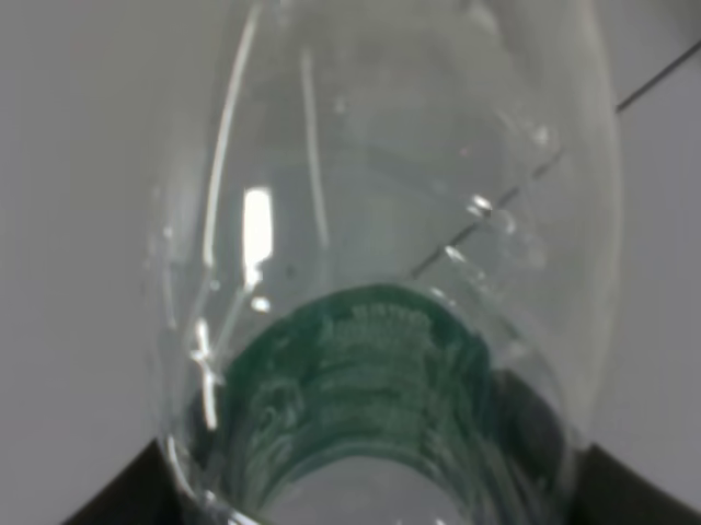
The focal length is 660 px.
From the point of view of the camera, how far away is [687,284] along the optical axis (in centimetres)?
40.4

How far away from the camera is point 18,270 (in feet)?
1.164

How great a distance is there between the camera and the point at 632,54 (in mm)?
340

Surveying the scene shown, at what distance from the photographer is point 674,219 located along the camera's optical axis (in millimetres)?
386

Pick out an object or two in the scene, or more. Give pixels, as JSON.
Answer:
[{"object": "bottle", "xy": [372, 275]}]

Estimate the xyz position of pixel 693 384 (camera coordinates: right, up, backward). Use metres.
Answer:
(0.214, -0.078, -0.419)

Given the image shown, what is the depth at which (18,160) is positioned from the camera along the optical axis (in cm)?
33.2

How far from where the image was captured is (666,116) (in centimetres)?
35.6

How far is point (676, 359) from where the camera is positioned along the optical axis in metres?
0.418

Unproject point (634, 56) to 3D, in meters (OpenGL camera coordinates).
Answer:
(0.144, 0.103, -0.341)

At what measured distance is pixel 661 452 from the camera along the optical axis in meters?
0.432
